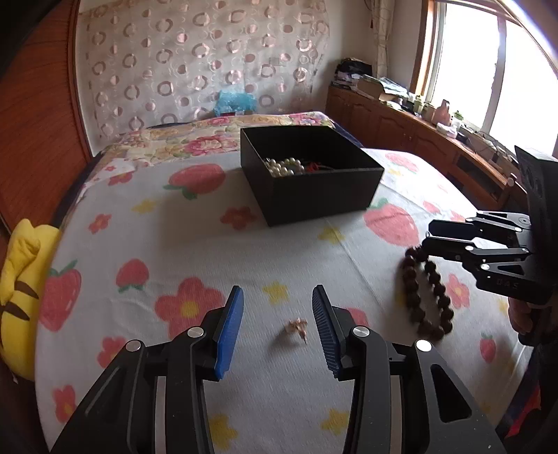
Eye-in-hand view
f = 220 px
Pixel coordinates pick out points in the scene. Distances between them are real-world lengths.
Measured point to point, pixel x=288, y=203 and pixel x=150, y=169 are 23.2 centimetres apart.
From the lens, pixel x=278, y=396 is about 10.7 centimetres away.
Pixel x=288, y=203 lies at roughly 18.9 centimetres from the camera.
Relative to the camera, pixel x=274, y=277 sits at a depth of 16.9 centimetres.
